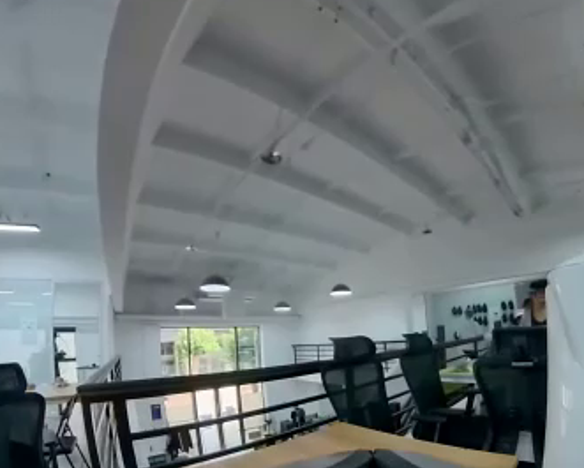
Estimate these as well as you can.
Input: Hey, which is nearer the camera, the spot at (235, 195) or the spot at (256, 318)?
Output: the spot at (235, 195)
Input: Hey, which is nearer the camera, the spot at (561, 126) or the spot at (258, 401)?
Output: the spot at (561, 126)
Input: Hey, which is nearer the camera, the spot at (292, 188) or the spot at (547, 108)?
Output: the spot at (547, 108)
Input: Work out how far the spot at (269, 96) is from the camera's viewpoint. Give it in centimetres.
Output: about 284 centimeters
